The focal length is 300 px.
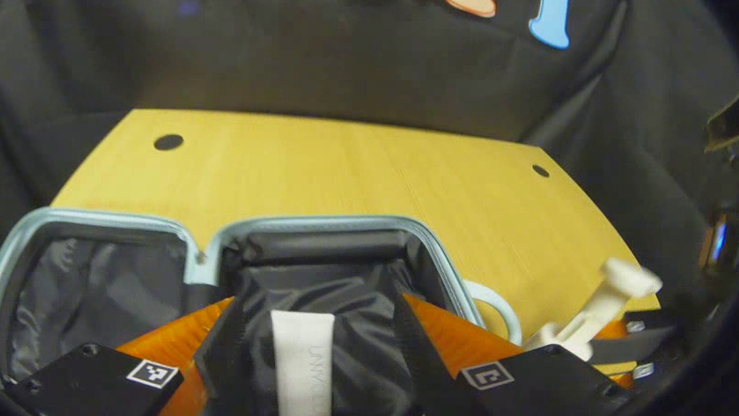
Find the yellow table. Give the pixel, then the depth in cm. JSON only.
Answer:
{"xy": [332, 162], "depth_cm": 48.6}

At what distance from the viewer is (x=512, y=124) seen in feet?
2.404

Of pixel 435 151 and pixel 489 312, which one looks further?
pixel 435 151

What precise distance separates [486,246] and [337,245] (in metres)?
0.260

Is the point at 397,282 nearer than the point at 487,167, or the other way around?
the point at 397,282

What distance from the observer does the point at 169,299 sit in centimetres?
19.4

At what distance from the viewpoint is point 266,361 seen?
21.4cm

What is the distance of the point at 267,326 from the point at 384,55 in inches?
21.24

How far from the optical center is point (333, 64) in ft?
1.599

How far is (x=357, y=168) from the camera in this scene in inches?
19.42

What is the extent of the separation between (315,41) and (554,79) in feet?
2.170

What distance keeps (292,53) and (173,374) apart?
54.2cm

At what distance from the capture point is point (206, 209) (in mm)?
337

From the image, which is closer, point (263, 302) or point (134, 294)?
point (134, 294)

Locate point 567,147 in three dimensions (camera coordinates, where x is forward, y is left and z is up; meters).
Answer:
(0.839, -0.700, 0.212)

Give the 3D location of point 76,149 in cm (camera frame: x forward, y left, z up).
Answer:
(41.8, 67.7, 13.7)

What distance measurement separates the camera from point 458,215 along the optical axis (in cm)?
47.0

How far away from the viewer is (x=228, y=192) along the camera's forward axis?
372 millimetres
